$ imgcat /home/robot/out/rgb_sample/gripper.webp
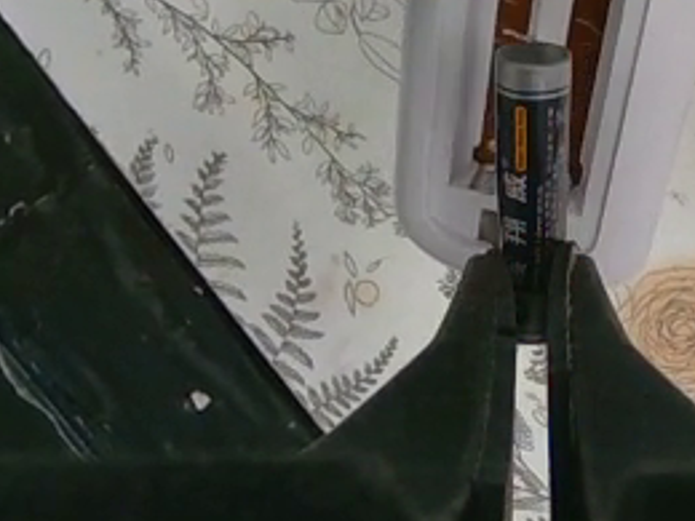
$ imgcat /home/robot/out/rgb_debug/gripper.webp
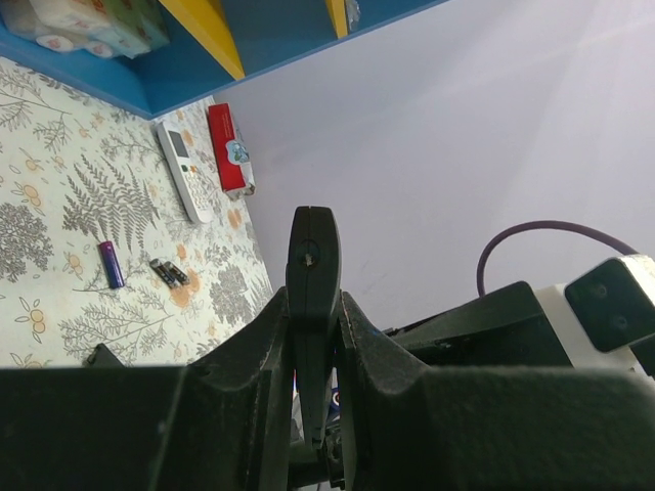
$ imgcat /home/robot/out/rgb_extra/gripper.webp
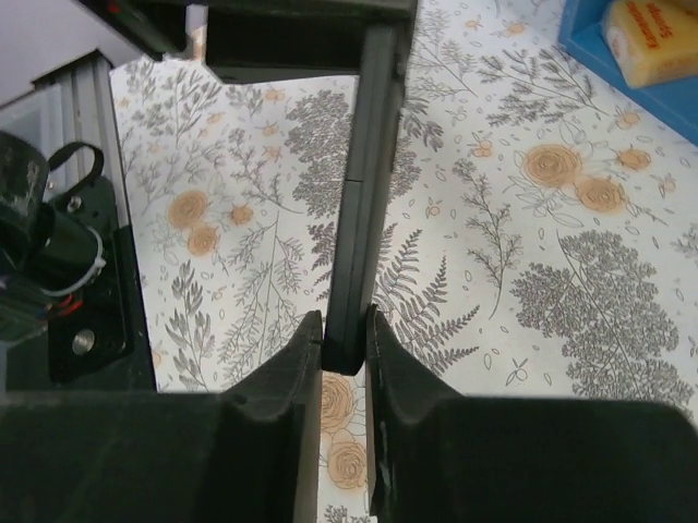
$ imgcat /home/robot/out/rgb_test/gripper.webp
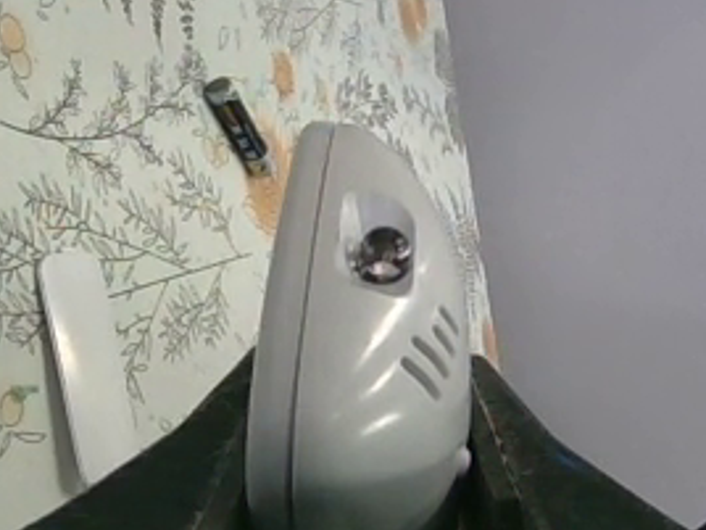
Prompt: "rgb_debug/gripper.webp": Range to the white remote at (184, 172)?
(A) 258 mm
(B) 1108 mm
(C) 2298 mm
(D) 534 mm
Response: (D)

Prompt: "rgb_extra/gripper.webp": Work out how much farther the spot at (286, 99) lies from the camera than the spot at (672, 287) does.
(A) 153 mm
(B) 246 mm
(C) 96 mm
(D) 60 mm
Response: (A)

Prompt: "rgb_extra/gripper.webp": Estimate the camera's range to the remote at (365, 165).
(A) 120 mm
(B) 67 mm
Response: (A)

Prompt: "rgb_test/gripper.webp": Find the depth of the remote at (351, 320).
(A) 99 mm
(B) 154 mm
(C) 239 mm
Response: (A)

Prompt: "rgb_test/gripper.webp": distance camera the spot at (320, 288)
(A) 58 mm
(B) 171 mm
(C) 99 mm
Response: (C)

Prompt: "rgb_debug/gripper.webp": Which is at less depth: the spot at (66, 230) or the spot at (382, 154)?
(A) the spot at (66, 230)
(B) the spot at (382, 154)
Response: (A)

